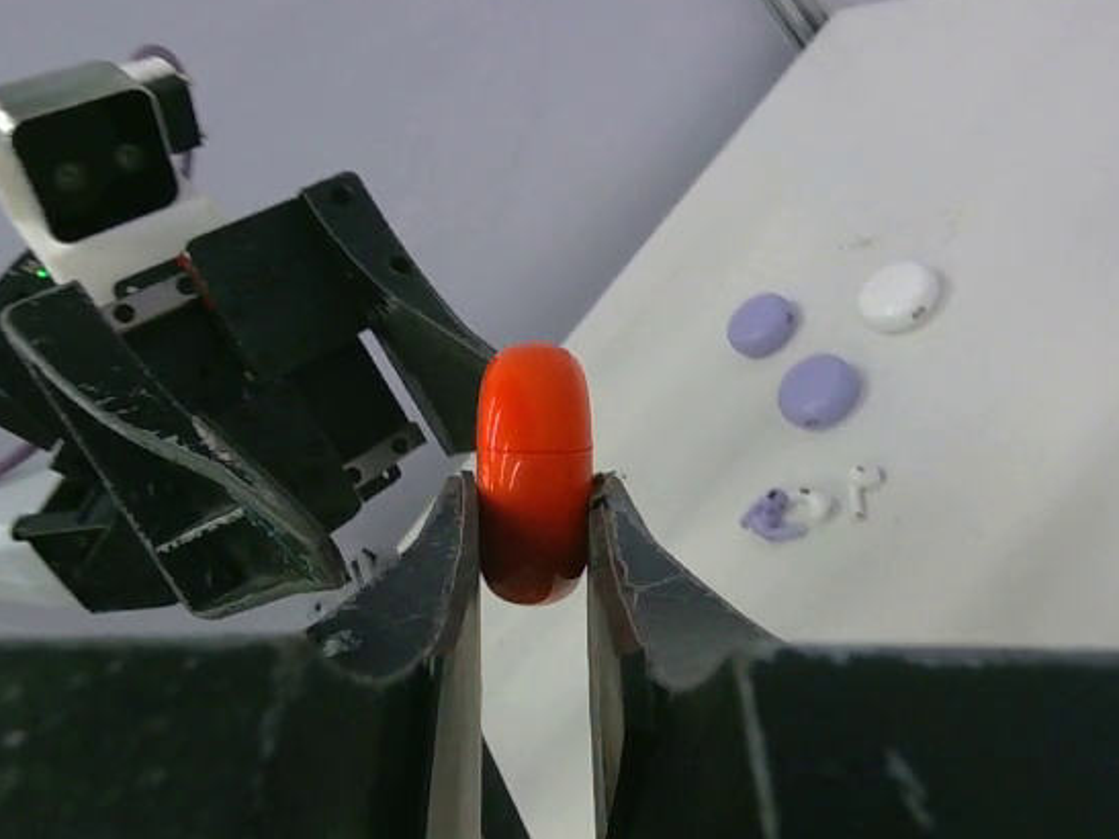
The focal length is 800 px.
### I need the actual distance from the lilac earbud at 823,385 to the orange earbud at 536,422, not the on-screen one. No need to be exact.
About 384 millimeters

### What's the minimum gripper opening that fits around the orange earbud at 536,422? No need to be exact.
About 19 millimeters

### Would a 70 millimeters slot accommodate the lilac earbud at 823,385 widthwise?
Yes

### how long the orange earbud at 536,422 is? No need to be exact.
About 44 millimeters

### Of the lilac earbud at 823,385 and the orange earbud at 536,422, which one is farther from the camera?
The lilac earbud

